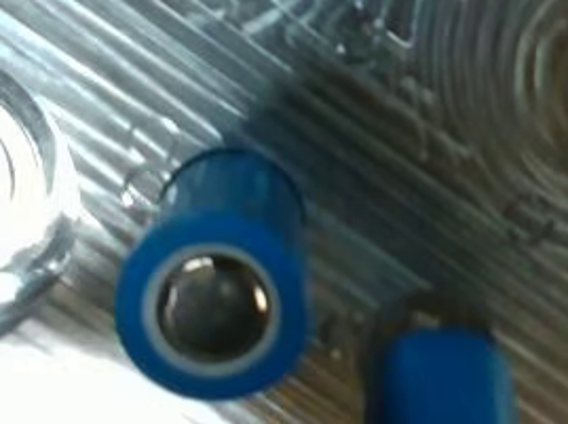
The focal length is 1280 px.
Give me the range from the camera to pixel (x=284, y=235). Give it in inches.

5.0

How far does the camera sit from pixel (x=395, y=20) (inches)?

6.3

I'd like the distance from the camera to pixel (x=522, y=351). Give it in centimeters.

16.8

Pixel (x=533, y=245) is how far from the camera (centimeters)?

16.6

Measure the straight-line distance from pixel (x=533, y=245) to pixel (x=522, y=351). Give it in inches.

0.6

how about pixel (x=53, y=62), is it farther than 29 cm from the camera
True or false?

False

